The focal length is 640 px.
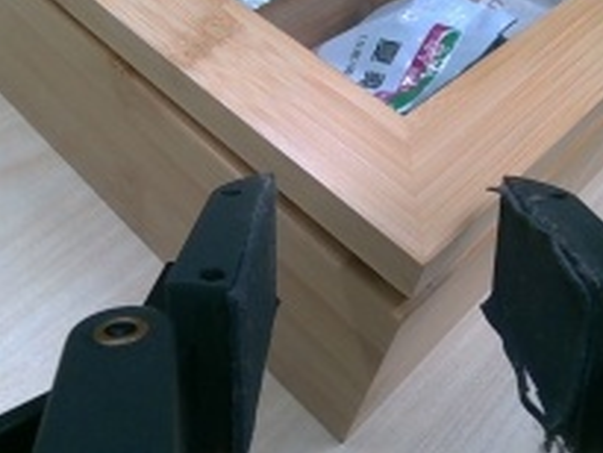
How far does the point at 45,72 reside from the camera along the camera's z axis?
187 millimetres

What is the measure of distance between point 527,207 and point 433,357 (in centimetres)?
11.4

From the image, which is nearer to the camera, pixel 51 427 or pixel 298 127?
pixel 51 427

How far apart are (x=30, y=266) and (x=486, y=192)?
5.84 inches

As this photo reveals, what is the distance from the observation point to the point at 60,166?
0.22 m

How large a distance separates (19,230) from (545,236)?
0.17 m

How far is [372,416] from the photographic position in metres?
0.18

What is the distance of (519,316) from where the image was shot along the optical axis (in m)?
0.09

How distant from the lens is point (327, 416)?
0.564 feet

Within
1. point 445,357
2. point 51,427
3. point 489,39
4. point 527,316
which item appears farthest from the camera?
point 445,357

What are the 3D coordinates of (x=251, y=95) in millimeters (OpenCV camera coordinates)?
(-9, -25, 122)

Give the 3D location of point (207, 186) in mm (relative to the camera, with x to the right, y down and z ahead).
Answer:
(-21, -9, 147)

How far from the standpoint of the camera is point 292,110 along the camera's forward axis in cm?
12.1

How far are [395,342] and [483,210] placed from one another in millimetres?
37

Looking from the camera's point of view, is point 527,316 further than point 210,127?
No

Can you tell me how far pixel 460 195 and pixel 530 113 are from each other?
1.16 inches

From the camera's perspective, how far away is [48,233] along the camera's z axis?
0.678 feet

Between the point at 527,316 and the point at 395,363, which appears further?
the point at 395,363

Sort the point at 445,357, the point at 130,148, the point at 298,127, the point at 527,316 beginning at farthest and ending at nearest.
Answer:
the point at 445,357 > the point at 130,148 > the point at 298,127 > the point at 527,316

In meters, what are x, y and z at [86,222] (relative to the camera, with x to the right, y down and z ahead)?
(-0.069, -0.002, 0.210)

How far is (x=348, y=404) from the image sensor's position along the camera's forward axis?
0.16 metres

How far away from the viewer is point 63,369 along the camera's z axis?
66 millimetres

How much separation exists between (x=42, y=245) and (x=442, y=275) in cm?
14.3
